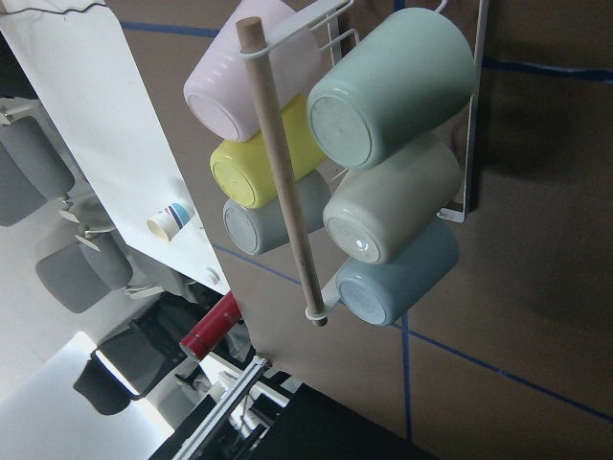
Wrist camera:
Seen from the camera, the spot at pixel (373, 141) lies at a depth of 0.24m.
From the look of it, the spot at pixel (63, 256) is 2.45m from the camera.
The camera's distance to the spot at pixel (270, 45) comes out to 0.24m.
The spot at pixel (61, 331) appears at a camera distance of 2.76m.
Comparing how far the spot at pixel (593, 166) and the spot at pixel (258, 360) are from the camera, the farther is the spot at pixel (258, 360).
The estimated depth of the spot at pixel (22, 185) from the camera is 2.19m.
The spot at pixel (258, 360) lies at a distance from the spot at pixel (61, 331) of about 2.18m.
